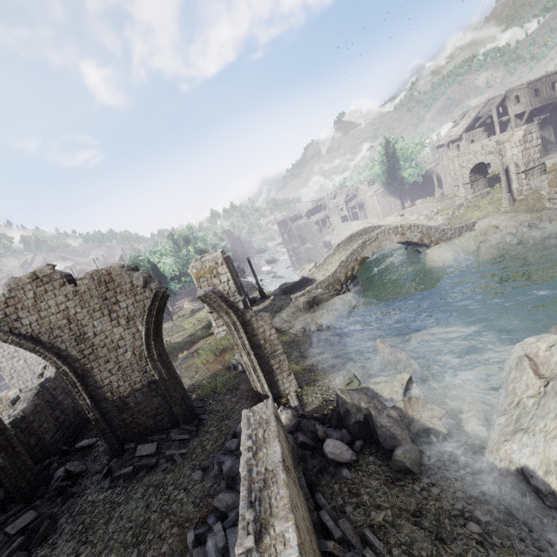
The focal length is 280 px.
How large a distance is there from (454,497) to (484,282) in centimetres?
1726

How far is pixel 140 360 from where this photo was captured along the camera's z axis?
10.4 meters

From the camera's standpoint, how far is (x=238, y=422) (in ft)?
35.6

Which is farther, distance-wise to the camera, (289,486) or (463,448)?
(463,448)

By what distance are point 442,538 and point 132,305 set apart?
10619 millimetres

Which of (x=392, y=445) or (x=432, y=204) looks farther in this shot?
(x=432, y=204)

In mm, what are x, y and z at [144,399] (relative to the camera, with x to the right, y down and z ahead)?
(-5108, 4642, 10648)

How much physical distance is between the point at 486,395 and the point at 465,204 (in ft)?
95.3

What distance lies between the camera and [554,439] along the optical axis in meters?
6.25

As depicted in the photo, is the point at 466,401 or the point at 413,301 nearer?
the point at 466,401

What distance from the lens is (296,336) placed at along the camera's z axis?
715 inches

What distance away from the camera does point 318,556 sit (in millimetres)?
4965

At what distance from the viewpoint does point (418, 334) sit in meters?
16.7

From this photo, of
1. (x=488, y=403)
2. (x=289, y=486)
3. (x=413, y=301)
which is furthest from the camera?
(x=413, y=301)

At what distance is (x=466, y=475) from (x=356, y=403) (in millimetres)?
3253

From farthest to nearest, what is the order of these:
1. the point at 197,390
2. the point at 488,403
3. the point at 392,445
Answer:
1. the point at 197,390
2. the point at 488,403
3. the point at 392,445

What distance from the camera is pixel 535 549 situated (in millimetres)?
5324

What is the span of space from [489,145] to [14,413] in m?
41.2

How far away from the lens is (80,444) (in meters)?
12.5

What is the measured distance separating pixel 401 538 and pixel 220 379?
9.33 meters

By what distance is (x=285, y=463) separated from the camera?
18.1 ft

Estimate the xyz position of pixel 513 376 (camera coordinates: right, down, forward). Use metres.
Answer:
(7.52, 3.13, 8.90)

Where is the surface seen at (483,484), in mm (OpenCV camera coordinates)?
(5057, 5078, 6871)
